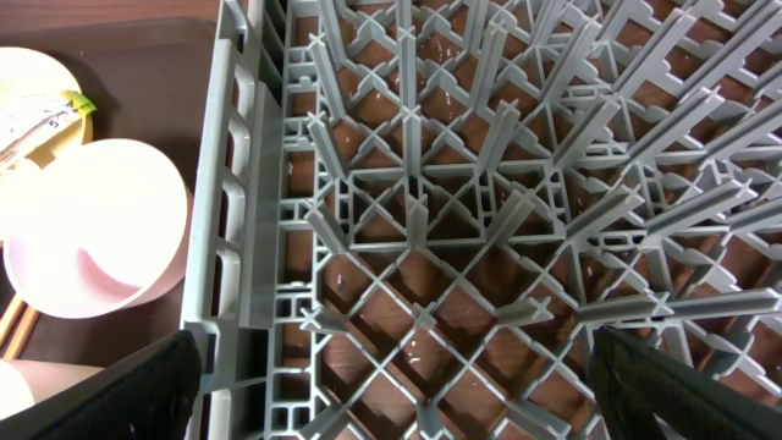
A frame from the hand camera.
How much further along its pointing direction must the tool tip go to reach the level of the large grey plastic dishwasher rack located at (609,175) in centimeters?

20.2

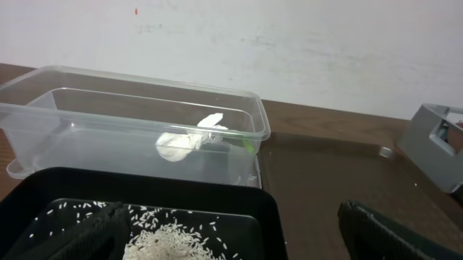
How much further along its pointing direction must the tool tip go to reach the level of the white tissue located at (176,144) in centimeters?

16.7

